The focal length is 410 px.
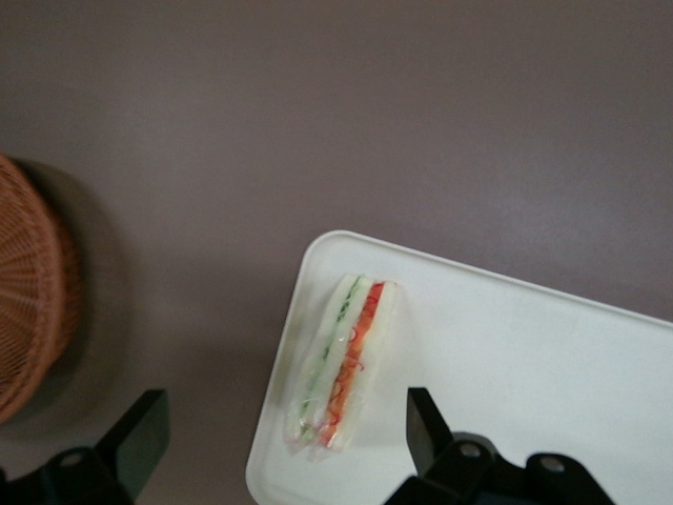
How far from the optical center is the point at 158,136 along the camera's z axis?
1.312ft

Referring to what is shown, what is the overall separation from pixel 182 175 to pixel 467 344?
309 mm

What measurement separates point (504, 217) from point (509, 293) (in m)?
0.06

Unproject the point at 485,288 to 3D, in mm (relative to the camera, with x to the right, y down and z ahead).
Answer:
(124, 26, 345)

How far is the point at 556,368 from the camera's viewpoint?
0.34 m

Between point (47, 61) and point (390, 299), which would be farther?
point (47, 61)

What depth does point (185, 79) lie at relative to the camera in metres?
0.39

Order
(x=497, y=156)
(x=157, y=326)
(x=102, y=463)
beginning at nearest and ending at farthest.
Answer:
(x=102, y=463), (x=497, y=156), (x=157, y=326)

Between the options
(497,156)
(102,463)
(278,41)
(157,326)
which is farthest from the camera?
(157,326)

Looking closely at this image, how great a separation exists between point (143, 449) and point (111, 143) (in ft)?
1.23

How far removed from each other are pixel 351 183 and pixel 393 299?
10.9 cm

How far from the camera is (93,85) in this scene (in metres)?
0.41

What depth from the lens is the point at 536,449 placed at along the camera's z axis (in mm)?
340

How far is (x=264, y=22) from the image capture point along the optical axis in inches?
14.89

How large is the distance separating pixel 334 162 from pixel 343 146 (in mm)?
16

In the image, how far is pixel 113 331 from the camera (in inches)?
16.27

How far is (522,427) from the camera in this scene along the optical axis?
0.34 metres

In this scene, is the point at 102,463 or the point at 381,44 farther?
the point at 381,44

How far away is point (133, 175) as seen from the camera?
0.41 meters

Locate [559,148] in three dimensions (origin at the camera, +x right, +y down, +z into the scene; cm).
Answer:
(18.2, -9.0, 33.4)

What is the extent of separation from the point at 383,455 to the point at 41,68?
51.4 centimetres

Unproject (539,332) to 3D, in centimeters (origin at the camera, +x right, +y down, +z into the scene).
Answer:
(16.7, 6.2, 33.8)

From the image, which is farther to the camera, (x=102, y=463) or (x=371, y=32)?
(x=371, y=32)
